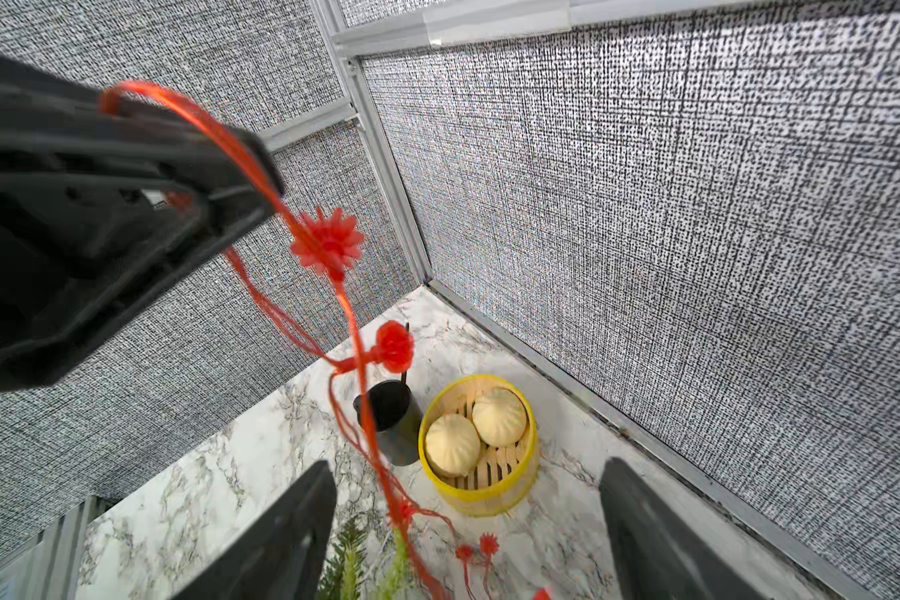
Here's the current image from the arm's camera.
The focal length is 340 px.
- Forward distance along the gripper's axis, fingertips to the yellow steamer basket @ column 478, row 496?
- 19.9 cm.
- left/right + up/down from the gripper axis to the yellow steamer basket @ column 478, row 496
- Right by 1.0 cm and down by 30.3 cm.
